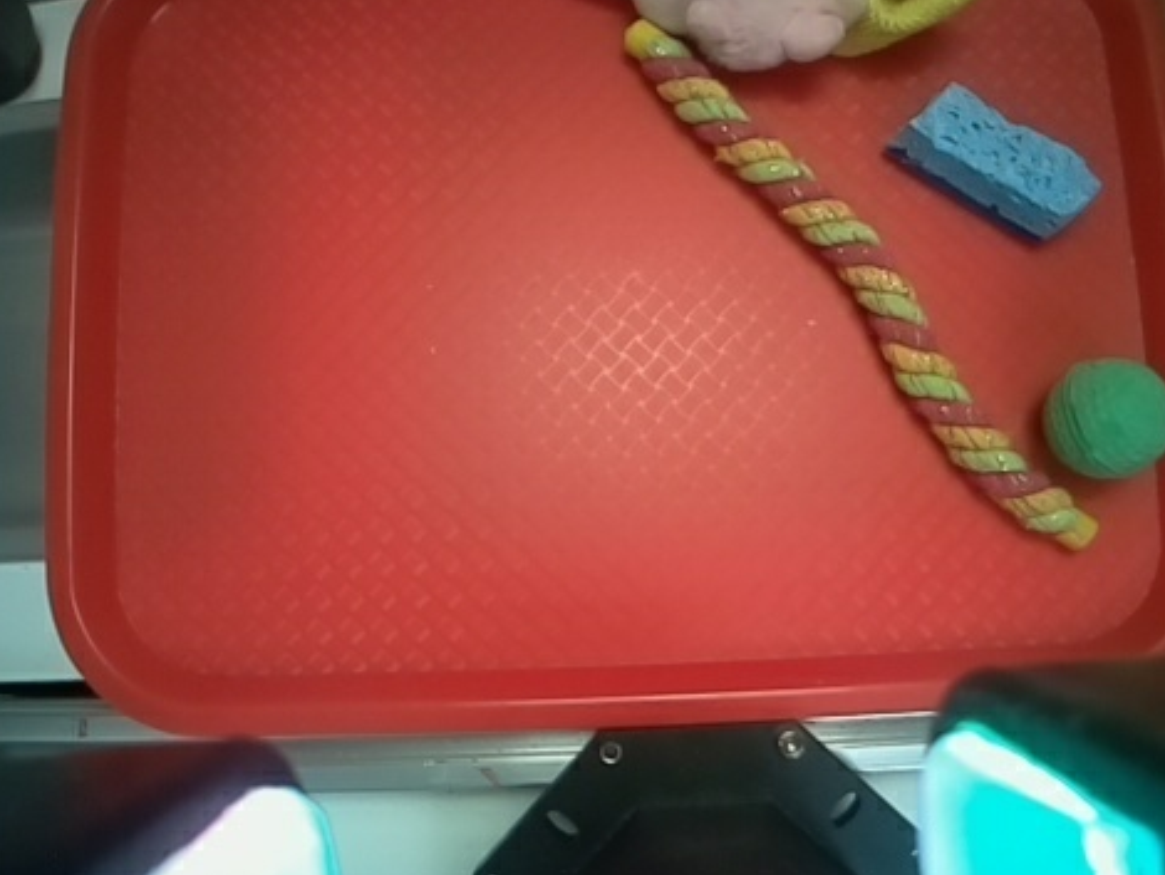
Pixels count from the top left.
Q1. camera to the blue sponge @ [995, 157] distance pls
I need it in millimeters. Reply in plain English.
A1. In camera coordinates, the blue sponge @ [995, 157] has a depth of 286 mm.

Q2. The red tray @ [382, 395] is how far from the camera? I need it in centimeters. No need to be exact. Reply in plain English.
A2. From the viewpoint of this photo, the red tray @ [382, 395] is 29 cm away.

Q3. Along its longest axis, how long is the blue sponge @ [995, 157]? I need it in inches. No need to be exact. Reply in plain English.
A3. The actual length of the blue sponge @ [995, 157] is close to 3 in.

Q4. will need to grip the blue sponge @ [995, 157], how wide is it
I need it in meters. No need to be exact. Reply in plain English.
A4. The blue sponge @ [995, 157] has a width of 0.03 m.

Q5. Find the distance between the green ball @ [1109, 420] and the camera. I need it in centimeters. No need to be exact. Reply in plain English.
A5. The green ball @ [1109, 420] lies at roughly 26 cm from the camera.

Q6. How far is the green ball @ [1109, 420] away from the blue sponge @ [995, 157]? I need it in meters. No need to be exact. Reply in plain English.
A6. Straight-line distance, the green ball @ [1109, 420] to the blue sponge @ [995, 157]: 0.10 m.

